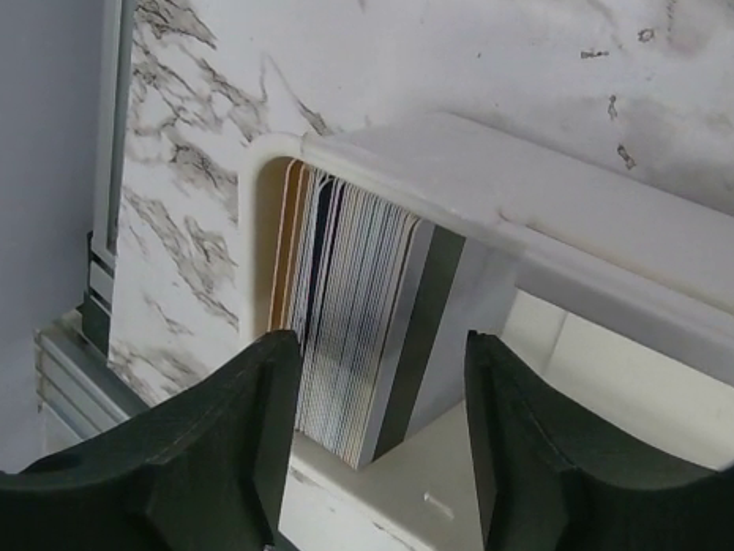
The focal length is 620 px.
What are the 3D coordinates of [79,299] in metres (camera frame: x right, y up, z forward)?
(-0.183, -0.015, 0.407)

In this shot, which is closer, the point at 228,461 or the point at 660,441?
the point at 228,461

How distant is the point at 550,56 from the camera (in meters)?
0.148

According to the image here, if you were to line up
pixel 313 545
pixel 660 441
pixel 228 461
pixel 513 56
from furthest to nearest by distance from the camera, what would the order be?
pixel 313 545 → pixel 660 441 → pixel 513 56 → pixel 228 461

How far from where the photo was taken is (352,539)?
0.296 m

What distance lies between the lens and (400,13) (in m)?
0.168

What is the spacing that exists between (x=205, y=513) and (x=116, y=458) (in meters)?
0.015

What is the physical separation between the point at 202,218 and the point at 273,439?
15.5cm

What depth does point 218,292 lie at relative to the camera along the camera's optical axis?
275 millimetres

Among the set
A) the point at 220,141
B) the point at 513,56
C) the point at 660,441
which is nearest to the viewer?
the point at 513,56

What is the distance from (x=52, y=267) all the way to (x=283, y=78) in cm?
24.0

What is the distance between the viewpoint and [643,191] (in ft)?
0.463

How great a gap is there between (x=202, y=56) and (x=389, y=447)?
5.80 inches

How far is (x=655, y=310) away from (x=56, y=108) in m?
0.293

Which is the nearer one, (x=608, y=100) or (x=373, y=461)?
(x=608, y=100)

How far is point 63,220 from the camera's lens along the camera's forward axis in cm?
35.5

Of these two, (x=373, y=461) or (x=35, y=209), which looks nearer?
(x=373, y=461)

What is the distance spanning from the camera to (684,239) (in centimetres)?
11.9

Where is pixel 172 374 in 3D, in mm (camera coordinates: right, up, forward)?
(-101, -52, 331)

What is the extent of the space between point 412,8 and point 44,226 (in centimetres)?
26.7

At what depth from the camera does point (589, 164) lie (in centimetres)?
15.1

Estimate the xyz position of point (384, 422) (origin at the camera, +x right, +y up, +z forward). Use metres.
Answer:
(0.005, -0.039, 0.165)

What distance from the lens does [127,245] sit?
0.303 meters
